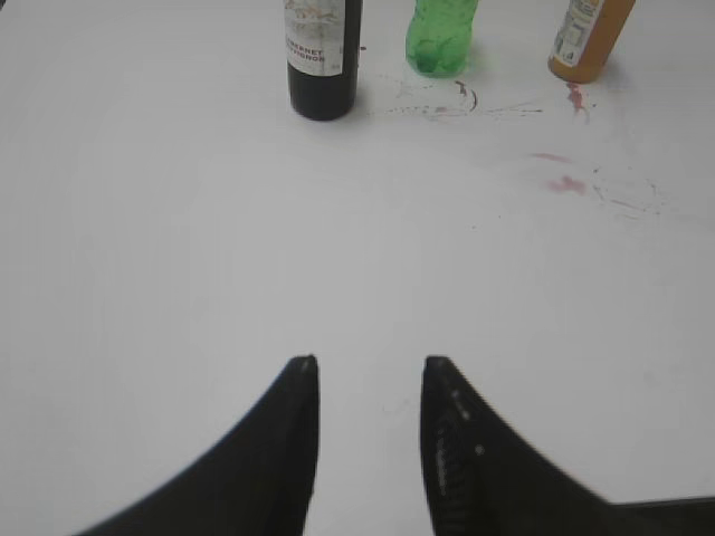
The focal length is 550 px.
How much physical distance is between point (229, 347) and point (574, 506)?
311 millimetres

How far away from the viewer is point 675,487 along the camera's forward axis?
12.52 inches

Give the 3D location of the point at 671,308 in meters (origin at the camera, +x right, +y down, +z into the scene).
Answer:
(0.223, 0.040, 0.397)

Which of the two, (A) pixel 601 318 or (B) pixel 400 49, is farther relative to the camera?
(B) pixel 400 49

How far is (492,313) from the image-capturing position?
1.262 feet

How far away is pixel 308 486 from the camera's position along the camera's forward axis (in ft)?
0.346

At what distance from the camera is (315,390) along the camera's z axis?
0.108 m

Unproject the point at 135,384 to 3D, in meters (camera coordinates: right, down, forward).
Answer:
(-0.137, 0.081, 0.337)

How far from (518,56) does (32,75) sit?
48.6 cm

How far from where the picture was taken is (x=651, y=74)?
589 millimetres

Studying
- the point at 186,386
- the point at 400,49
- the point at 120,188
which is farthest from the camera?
the point at 400,49

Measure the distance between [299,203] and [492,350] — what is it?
0.186 meters

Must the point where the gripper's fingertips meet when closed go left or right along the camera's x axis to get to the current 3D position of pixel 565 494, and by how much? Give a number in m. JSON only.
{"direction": "right", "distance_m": 0.024}

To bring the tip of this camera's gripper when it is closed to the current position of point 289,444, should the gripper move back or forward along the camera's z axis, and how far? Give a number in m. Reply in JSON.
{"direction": "back", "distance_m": 0.034}

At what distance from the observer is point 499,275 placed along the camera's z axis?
1.333 ft

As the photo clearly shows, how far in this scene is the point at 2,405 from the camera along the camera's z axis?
1.060ft

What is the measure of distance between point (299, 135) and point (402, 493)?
1.019 feet

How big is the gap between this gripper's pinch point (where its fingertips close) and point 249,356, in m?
0.246

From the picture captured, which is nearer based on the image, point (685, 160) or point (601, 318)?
point (601, 318)

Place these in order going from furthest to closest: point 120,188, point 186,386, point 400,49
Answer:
point 400,49 → point 120,188 → point 186,386

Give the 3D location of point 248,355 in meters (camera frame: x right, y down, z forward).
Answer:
(-0.072, 0.066, 0.353)

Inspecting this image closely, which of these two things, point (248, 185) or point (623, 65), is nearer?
point (248, 185)

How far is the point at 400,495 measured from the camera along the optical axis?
306mm

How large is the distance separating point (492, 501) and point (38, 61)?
0.607 m

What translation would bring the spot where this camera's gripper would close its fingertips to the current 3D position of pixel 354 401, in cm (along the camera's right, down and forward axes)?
(-0.6, 5.9, 21.8)

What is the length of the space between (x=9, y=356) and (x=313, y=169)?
10.01 inches

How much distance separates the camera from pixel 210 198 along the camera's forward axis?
436 millimetres
